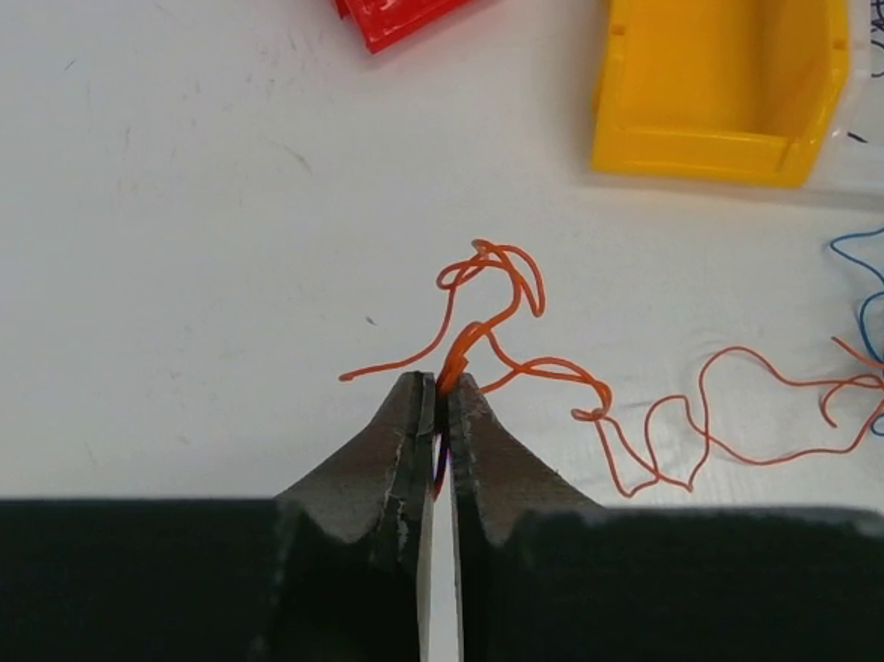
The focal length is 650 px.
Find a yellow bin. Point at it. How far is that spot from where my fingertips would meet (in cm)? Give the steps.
Where the fingertips would meet: at (440, 385), depth ≈ 14.9 cm
Yellow bin: at (726, 38), depth ≈ 42.0 cm
Forward = object depth − fingertip depth = 42.0 − 14.9 = 27.1 cm
Right of the fingertips ≈ 18.5 cm
Down from the fingertips ≈ -19.3 cm
Straight-line distance = √(forward² + right² + down²) = √(27.1² + 18.5² + (-19.3)²) = 38.1 cm
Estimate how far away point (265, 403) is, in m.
0.389
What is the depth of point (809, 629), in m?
0.029
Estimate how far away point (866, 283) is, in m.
0.374
